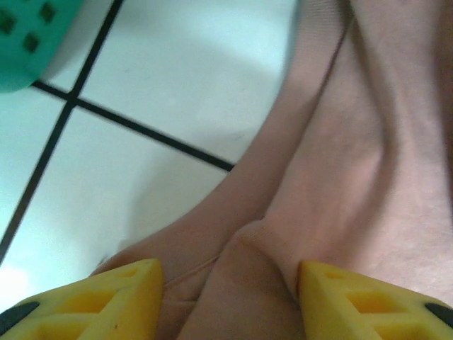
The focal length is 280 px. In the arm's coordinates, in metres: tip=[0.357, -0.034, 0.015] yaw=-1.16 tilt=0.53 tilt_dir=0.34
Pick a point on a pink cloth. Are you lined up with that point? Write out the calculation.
Pink cloth: at (340, 182)
Going straight down, the gripper lands at: (229, 272)
Gap right in the picture ~ 0.040 m
Gap up in the picture ~ 0.030 m
Picture right, in the arm's axes = (cos(yaw), sin(yaw)) = (cos(-1.16), sin(-1.16)) = (0.399, -0.917)
Picture up, in the arm's axes = (-sin(yaw), cos(yaw)) = (0.917, 0.399)
Move = gap right * picture right + gap up * picture up = 0.040 * (0.399, -0.917) + 0.030 * (0.917, 0.399) = (0.043, -0.025) m
New position = tip + move = (0.357, -0.034) + (0.043, -0.025) = (0.400, -0.059) m
Distance to move = sqrt(0.043**2 + (-0.025)**2) = 0.050 m
Lined up (within 0.02 m)? 0.050 >= 0.02, so no
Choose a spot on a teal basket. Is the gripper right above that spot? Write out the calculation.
Teal basket: at (33, 25)
Going straight down, the gripper lands at: (229, 272)
Gap right in the picture ~ -0.058 m
Gap up in the picture ~ 0.077 m
Picture right, in the arm's axes = (cos(yaw), sin(yaw)) = (cos(-1.16), sin(-1.16)) = (0.399, -0.917)
Picture up, in the arm's axes = (-sin(yaw), cos(yaw)) = (0.917, 0.399)
Move = gap right * picture right + gap up * picture up = -0.058 * (0.399, -0.917) + 0.077 * (0.917, 0.399) = (0.047, 0.084) m
New position = tip + move = (0.357, -0.034) + (0.047, 0.084) = (0.404, 0.050) m
Distance to move = sqrt(0.047**2 + 0.084**2) = 0.096 m
Lined up (within 0.02 m)? 0.096 >= 0.02, so no
